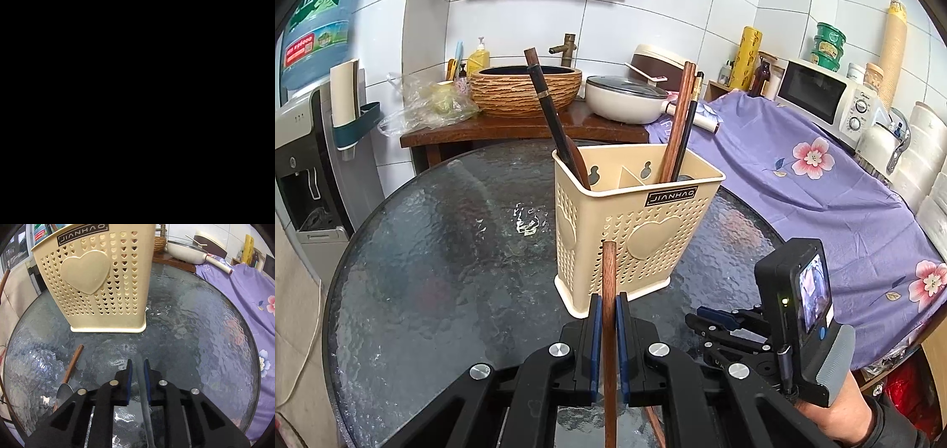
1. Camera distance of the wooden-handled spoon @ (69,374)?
11.7 cm
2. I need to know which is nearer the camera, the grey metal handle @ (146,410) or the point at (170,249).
the grey metal handle @ (146,410)
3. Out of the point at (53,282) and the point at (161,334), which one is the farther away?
the point at (161,334)
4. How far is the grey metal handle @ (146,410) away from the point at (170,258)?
73.0 cm
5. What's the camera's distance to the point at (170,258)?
51.6 cm
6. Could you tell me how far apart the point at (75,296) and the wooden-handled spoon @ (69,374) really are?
10.4 cm
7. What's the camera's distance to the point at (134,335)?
16.2 cm
